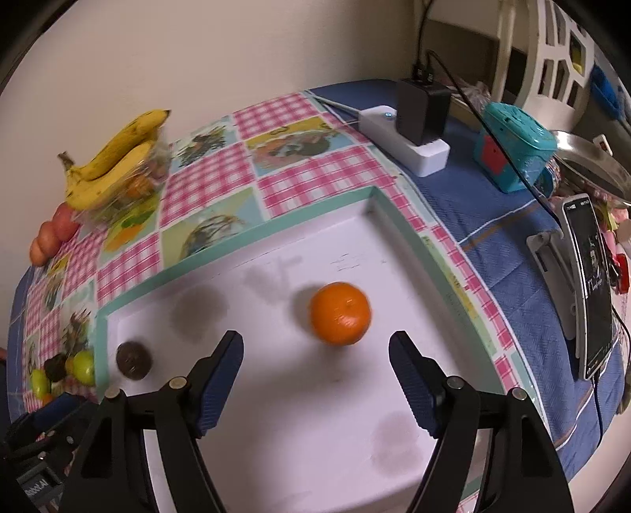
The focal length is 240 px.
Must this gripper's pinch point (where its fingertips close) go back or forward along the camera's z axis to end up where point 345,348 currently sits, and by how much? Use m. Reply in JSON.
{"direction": "forward", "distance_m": 0.028}

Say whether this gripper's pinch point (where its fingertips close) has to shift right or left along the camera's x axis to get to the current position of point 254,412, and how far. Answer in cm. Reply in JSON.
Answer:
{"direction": "left", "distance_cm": 4.3}

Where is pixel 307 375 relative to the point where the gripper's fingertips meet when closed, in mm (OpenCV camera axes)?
(-6, 34, 23)

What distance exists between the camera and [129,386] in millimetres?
158

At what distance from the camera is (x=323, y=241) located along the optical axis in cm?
19.9

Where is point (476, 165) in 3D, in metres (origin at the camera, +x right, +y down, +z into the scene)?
(0.194, -0.126, 0.222)

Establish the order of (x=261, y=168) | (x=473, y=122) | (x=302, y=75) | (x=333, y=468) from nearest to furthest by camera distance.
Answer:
1. (x=333, y=468)
2. (x=261, y=168)
3. (x=473, y=122)
4. (x=302, y=75)

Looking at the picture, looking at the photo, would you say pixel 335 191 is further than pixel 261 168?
No

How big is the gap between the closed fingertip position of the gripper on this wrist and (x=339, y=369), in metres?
0.039

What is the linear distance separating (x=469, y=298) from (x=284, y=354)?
0.147m

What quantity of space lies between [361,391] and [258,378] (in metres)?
0.072

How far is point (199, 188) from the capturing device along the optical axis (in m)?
0.253

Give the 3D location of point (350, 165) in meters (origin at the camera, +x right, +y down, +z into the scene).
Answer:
(0.036, -0.109, 0.230)

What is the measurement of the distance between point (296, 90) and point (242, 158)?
23.2cm

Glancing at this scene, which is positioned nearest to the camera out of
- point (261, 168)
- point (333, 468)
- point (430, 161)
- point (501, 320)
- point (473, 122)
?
point (333, 468)

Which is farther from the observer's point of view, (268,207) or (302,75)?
(302,75)

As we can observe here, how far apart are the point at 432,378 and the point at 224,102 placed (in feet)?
1.570

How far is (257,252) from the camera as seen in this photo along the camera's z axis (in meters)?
0.198

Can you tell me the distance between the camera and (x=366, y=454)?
0.398ft

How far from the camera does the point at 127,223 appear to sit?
0.847 ft

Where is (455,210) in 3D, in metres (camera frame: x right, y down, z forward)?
(0.133, -0.058, 0.196)

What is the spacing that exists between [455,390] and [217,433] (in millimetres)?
160

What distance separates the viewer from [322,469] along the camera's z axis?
120 millimetres

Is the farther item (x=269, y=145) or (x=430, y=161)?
(x=269, y=145)

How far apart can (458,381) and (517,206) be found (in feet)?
0.781

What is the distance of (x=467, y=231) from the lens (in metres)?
0.184

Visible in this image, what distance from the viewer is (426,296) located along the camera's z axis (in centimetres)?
16.2
